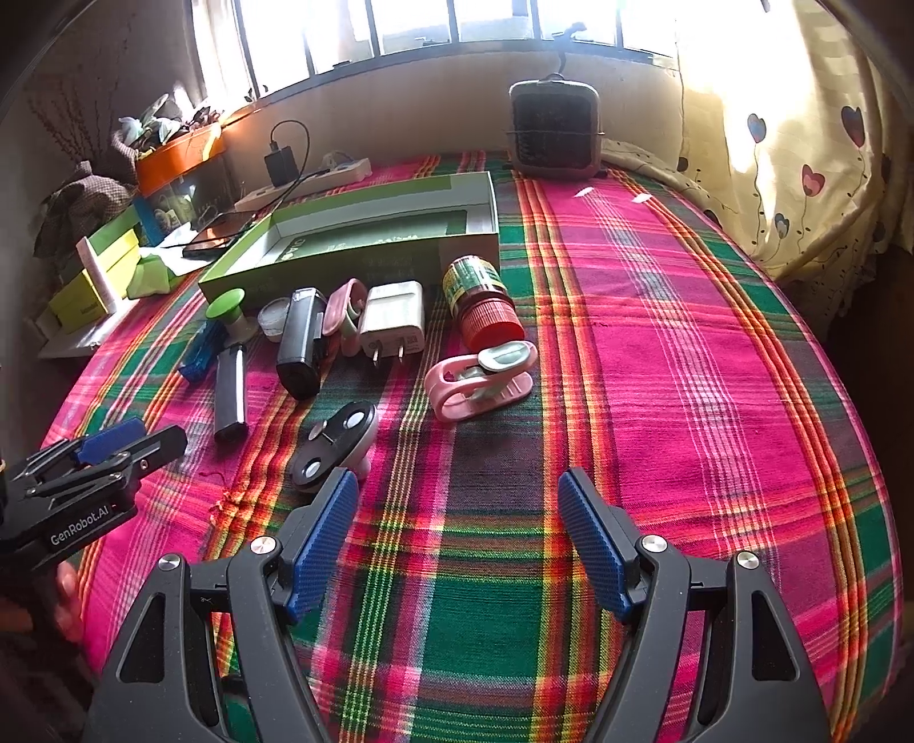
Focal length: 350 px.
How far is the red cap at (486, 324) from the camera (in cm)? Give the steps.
Physical size ≈ 2.7 cm
Edge pixels: (461, 332), (516, 316)
Size in the image = √((516 - 461)² + (332 - 316)²) = 57 px
Distance = focal length · physical size / size in the image = 350 · 2.7 / 57 = 16.6 cm
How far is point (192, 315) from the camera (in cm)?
26.7
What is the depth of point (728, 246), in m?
0.24
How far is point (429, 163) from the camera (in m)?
0.49
